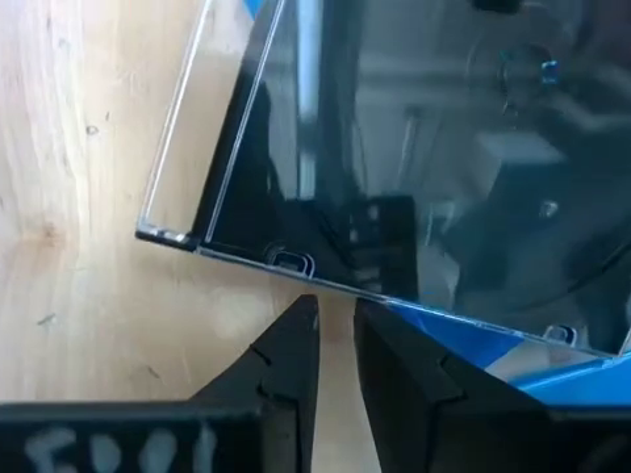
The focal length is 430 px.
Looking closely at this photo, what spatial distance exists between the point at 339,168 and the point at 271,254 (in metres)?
0.03

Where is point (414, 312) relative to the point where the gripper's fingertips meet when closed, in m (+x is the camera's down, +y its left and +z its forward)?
(-0.001, -0.020, 0.002)

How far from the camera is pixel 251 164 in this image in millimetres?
96

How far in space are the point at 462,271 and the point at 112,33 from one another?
0.400 ft

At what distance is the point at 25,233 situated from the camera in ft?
0.35

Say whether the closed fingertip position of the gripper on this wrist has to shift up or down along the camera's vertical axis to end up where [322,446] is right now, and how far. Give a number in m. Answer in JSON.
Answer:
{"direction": "down", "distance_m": 0.038}

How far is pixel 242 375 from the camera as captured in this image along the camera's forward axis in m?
0.07

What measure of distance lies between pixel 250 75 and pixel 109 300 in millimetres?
67

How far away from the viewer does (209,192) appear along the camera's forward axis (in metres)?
0.10

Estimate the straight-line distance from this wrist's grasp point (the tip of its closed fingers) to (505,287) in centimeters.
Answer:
4.3

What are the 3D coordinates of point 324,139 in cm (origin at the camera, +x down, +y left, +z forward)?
(-2.2, -0.2, 9.6)

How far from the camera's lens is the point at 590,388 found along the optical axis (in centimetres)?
14.3

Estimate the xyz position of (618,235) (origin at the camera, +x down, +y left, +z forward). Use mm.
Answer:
(0, -80, 114)

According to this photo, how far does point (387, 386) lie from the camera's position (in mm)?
80

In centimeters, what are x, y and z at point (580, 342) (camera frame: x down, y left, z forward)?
(2.9, -7.3, 11.9)

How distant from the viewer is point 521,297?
4.44 inches

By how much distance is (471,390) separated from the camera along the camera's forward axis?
0.06 metres

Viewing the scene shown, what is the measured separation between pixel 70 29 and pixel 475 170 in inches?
4.75

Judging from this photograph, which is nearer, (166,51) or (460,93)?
(460,93)

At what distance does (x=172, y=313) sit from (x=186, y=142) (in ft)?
0.16

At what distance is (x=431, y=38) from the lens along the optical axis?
0.10 meters

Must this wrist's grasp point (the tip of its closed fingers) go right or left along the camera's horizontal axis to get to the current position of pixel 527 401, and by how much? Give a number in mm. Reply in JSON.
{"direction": "right", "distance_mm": 23}

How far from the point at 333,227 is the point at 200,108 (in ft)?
0.20
